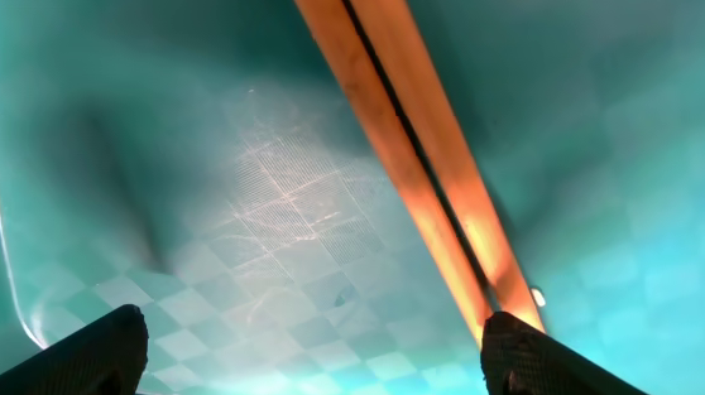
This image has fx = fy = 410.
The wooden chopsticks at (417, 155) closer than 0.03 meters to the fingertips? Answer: No.
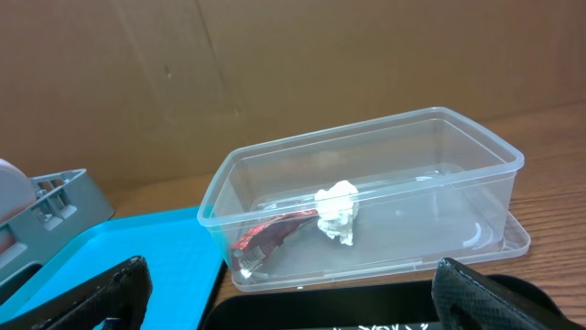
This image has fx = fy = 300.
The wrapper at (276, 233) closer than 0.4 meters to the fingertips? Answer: Yes.
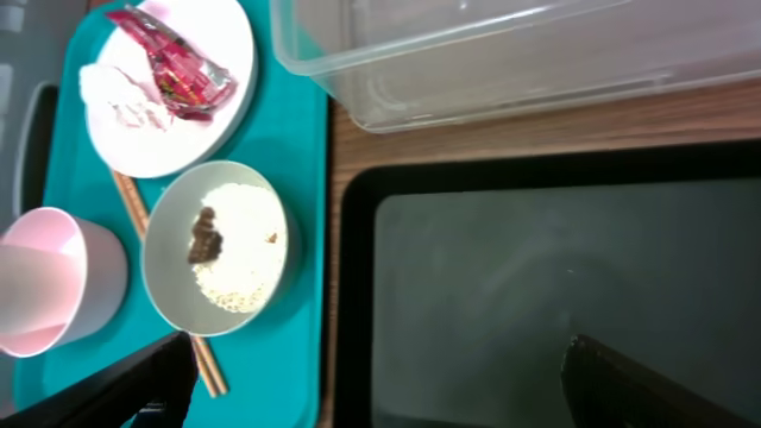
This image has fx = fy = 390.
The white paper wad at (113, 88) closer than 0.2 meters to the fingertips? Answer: No.
